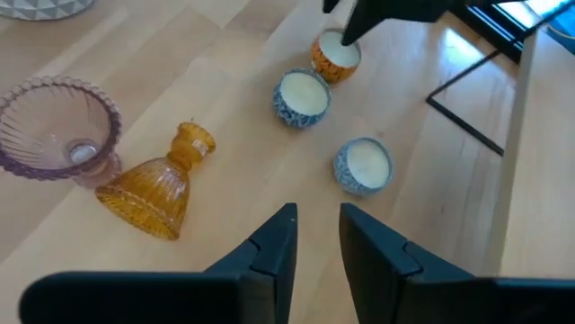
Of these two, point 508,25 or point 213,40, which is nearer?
point 213,40

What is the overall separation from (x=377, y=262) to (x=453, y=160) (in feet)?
1.270

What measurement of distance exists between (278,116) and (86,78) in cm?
19.2

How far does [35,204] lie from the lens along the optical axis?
9.21 inches

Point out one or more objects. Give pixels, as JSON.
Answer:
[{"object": "amber glass holder", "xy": [162, 184]}]

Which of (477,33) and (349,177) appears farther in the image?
(477,33)

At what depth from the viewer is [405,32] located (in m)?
0.447

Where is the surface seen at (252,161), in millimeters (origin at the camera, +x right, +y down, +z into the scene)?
(-39, -4, 305)

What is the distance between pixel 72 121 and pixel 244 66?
0.190 m

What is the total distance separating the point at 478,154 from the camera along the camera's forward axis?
416 millimetres

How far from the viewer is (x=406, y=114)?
15.52 inches

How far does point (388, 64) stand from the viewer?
0.413 metres

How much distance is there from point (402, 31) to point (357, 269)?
0.459m

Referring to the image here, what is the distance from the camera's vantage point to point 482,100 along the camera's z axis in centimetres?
45.7

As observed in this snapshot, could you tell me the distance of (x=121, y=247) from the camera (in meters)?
0.244

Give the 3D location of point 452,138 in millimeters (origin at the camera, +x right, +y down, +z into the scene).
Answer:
(229, -38, 409)

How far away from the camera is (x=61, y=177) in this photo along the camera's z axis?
17.1cm

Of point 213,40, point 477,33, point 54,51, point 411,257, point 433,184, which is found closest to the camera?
point 411,257
